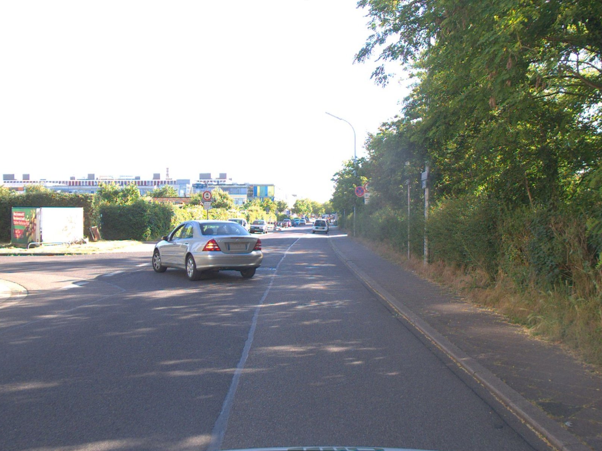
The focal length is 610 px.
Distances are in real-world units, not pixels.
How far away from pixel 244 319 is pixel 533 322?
4.01m

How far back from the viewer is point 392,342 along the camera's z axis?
737 cm

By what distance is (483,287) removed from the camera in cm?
1102

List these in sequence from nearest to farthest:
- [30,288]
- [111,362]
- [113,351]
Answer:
[111,362] → [113,351] → [30,288]

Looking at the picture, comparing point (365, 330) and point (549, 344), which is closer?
point (549, 344)

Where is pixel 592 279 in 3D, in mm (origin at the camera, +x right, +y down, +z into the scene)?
(3810, 676, 7928)

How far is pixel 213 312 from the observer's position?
9.49m

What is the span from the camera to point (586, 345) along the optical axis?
21.3 feet

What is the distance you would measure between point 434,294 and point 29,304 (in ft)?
23.9

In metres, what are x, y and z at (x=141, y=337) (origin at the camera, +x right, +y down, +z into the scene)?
(-1.99, 1.33, 7.59)

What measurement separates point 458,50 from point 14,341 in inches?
247

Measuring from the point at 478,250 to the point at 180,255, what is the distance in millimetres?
7608

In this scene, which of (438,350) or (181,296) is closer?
(438,350)

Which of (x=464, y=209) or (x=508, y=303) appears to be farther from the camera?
(x=464, y=209)

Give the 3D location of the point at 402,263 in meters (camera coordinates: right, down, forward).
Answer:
(3.09, 1.09, 18.43)

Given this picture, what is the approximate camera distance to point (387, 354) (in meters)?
6.78

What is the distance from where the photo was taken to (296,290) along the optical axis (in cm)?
1226

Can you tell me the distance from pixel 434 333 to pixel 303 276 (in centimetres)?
716

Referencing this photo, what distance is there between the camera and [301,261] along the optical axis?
1982cm

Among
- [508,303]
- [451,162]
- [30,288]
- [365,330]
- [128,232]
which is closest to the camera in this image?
[365,330]

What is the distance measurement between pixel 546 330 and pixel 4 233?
109 ft

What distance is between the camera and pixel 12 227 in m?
34.4

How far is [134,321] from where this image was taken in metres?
8.77
